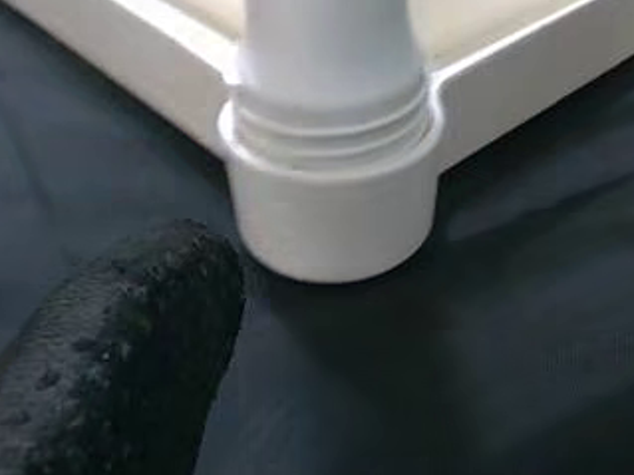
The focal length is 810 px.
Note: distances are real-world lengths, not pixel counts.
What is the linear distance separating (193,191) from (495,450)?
12.0 cm

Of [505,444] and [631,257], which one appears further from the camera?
[631,257]

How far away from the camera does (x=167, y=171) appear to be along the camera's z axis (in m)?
0.256

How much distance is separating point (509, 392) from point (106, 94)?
182 millimetres

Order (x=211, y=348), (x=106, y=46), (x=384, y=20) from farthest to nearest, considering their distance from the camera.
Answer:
1. (x=106, y=46)
2. (x=384, y=20)
3. (x=211, y=348)

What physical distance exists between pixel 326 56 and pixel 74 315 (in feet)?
0.366

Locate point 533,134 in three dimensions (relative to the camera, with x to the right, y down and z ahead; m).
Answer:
(0.072, -0.034, 0.260)

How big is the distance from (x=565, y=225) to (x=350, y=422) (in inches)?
3.54

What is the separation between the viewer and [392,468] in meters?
0.172

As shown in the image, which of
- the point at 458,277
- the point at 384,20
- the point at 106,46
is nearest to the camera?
the point at 384,20

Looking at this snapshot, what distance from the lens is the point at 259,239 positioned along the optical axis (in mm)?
209

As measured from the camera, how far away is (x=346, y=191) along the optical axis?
0.190 m

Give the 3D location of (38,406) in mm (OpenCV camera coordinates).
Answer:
(-21, 13, 66)

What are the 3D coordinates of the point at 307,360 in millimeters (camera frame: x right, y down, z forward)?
(-2, 29, 195)

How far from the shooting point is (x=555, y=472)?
0.170m

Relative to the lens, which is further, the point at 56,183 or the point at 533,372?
the point at 56,183

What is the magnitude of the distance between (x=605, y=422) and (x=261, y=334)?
0.083 m

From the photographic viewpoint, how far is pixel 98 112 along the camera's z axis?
284 mm

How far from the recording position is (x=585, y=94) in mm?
278

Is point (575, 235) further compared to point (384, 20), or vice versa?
point (575, 235)

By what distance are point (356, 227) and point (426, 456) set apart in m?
0.056

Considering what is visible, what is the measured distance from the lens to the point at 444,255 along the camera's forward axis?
0.220 meters

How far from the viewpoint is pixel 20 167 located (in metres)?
0.261
